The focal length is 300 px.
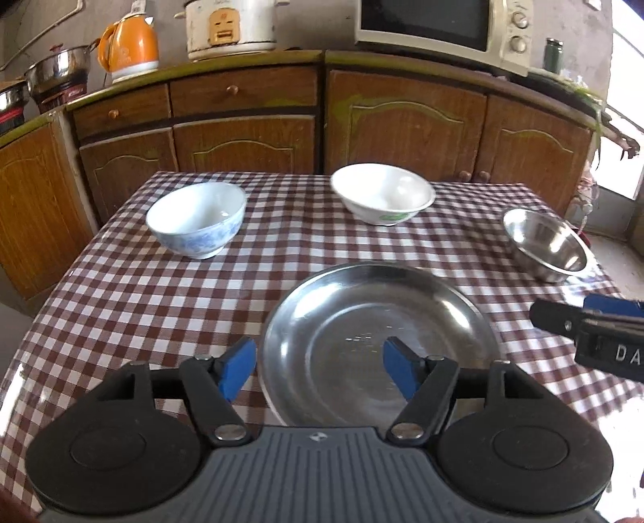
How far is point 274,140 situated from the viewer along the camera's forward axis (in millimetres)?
661

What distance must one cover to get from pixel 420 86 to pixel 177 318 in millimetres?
640

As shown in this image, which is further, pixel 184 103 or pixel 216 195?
pixel 184 103

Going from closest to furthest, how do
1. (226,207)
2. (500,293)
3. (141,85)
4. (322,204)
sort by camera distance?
(500,293), (226,207), (322,204), (141,85)

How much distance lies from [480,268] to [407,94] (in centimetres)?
43.4

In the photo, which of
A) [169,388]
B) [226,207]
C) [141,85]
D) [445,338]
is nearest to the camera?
[169,388]

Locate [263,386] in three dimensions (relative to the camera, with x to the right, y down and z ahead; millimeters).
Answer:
(-42, 82, 208)

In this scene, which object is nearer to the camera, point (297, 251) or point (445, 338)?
point (445, 338)

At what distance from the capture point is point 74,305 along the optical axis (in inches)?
11.05

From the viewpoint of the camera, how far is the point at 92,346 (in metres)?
0.248

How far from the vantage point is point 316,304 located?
292 mm

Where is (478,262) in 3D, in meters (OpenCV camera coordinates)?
(0.217, -0.016, 0.372)

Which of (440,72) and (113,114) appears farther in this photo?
(113,114)

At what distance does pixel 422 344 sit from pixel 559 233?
0.345 meters

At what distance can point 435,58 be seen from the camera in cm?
57.2

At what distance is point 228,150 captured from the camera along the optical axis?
67.7cm

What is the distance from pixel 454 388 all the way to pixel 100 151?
98.2 cm

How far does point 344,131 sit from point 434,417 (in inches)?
26.36

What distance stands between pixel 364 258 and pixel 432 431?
0.317 metres

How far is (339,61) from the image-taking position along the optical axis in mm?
517

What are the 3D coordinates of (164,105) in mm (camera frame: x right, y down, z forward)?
(-393, -423, 592)

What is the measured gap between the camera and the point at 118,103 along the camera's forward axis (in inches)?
22.49

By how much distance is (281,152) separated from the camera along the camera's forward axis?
681 mm
